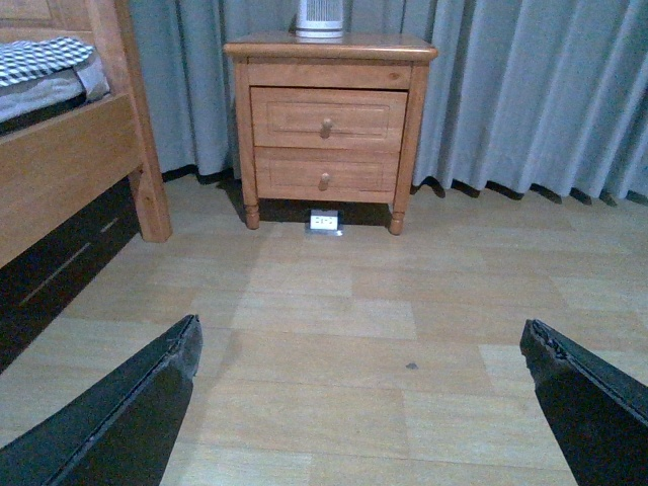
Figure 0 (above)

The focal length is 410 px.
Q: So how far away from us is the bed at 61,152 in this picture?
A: 27.3 inches
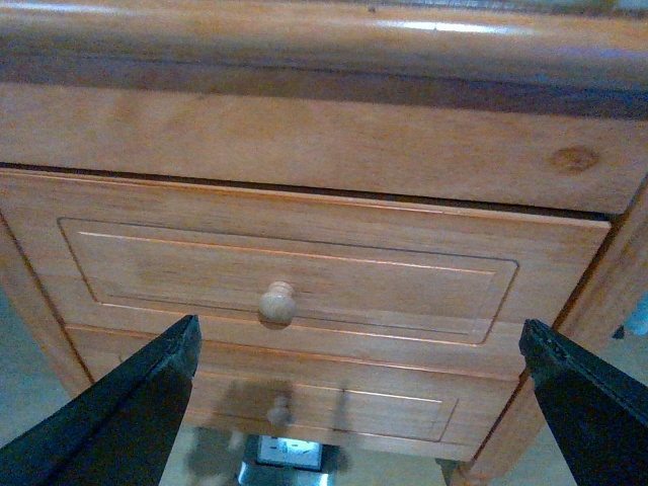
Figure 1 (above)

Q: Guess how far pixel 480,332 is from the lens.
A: 11.2 inches
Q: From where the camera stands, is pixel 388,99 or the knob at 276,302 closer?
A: Pixel 388,99
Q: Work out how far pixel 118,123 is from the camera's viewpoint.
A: 8.3 inches
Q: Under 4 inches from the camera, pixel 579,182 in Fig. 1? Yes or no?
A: No
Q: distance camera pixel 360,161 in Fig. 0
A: 40.7 inches
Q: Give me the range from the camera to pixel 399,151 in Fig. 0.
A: 39.8 inches
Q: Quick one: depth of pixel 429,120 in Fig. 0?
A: 49.3 inches
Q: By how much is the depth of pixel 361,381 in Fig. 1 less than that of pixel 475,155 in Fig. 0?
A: 37.6 inches
